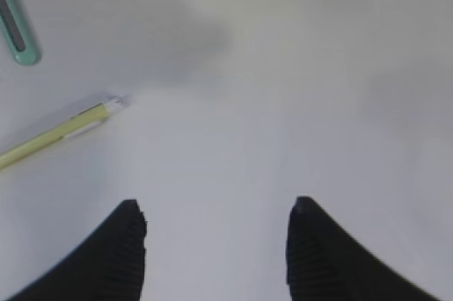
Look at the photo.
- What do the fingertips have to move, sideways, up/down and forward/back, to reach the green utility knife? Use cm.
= left: 13.8; up: 1.0; forward: 21.0
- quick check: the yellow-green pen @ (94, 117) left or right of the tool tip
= left
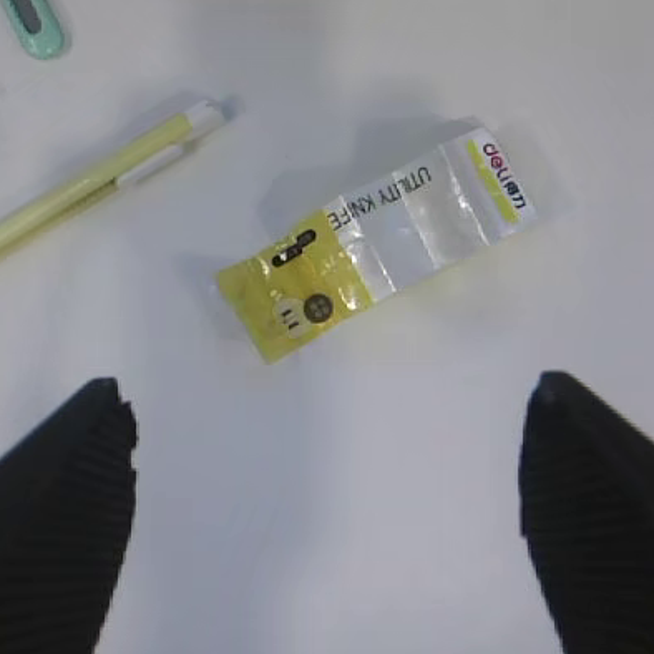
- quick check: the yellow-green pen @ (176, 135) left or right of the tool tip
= left
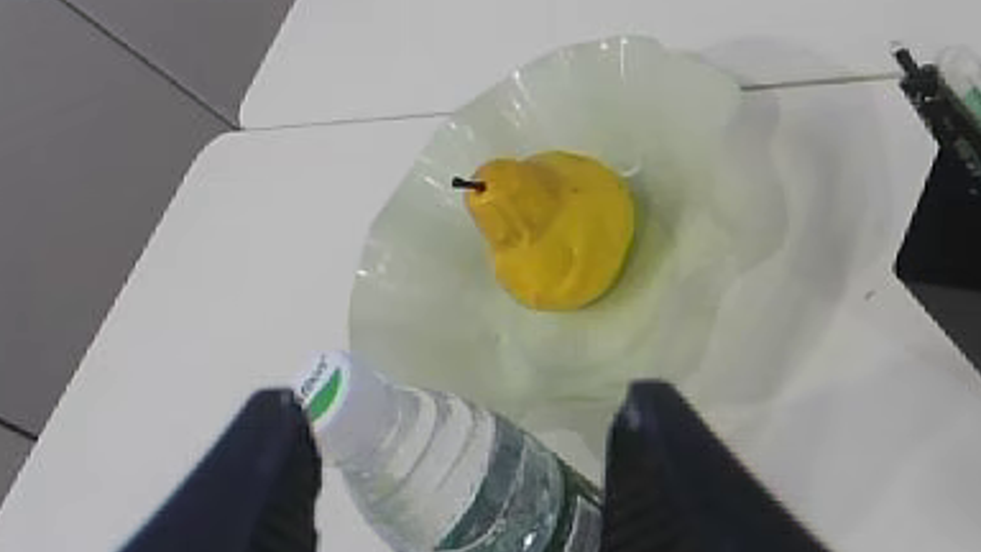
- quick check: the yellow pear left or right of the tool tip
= right
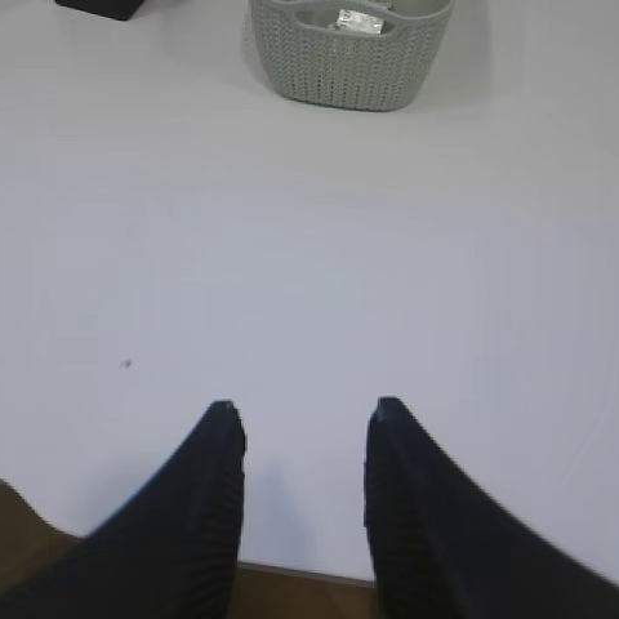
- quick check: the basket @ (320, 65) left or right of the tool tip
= right
